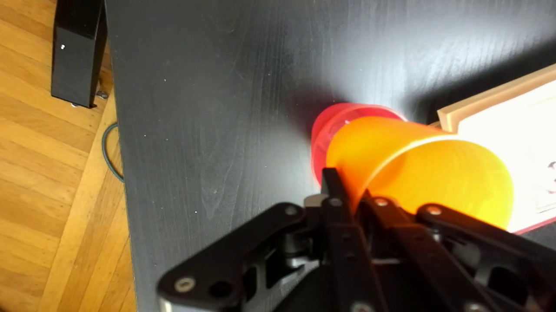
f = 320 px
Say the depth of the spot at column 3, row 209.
82.4 centimeters
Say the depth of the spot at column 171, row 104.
29.4 centimeters
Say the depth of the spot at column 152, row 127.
30.0 centimeters
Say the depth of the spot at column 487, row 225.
11.2 centimeters
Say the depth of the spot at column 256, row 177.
31.7 centimeters
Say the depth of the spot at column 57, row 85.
59.9 centimeters
